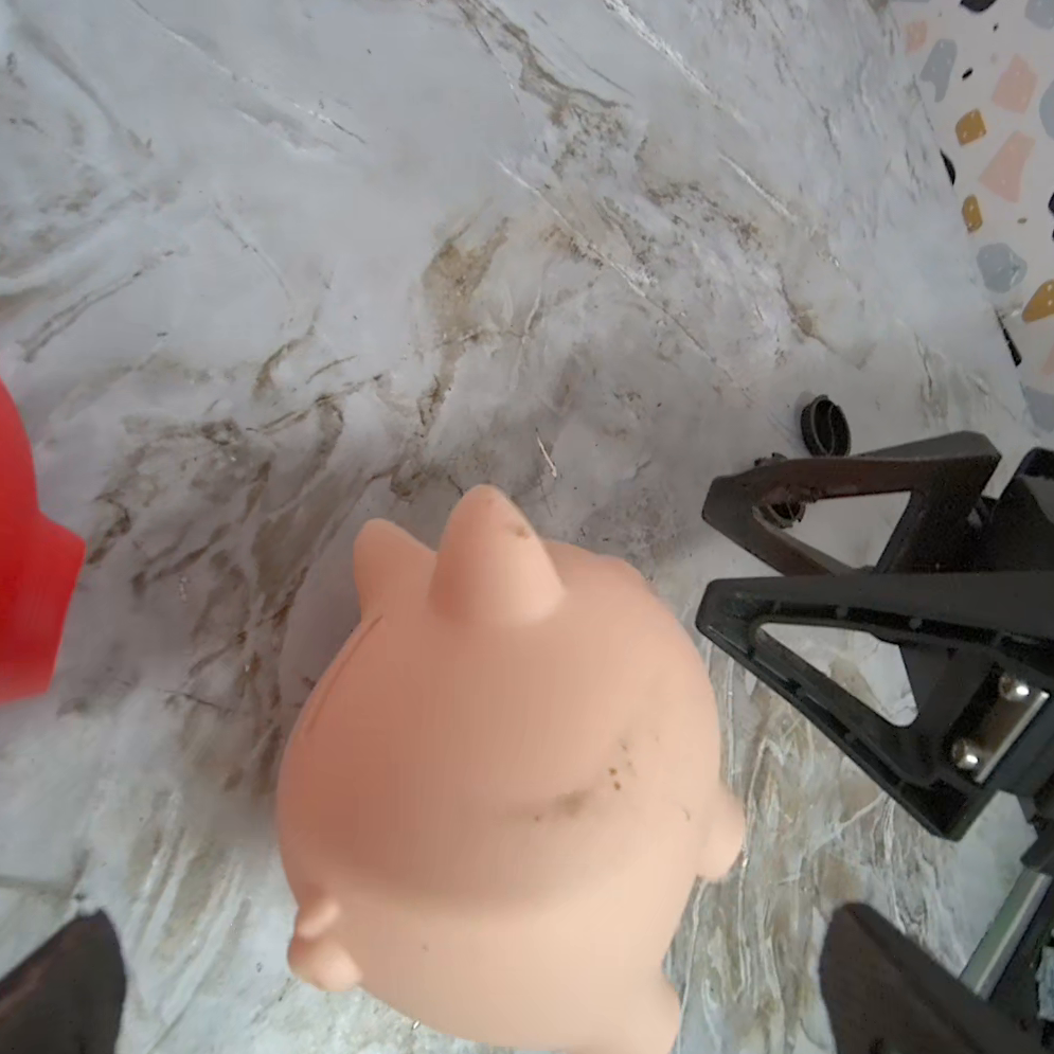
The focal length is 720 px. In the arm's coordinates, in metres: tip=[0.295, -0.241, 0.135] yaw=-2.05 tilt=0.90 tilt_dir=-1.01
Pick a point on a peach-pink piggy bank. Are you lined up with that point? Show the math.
Peach-pink piggy bank: pixel (505, 805)
Spot straight below the gripper: (340, 892)
Error right in the picture ≈ 0.022 m
Error up in the picture ≈ 0.015 m
Picture right, in the arm's axes = (cos(yaw), sin(yaw)) = (cos(-2.05), sin(-2.05)) = (-0.461, -0.887)
Picture up, in the arm's axes = (-sin(yaw), cos(yaw)) = (0.887, -0.461)
Move = error right · picture right + error up · picture up = 0.022 · (-0.461, -0.887) + 0.015 · (0.887, -0.461) = (0.003, -0.026) m
Target = tip + move = (0.295, -0.241) + (0.003, -0.026) = (0.298, -0.267) m
Length of the move = √(0.003² + (-0.026)²) = 0.026 m
Lined up (within 0.02 m)? 0.026 ≥ 0.02, so no
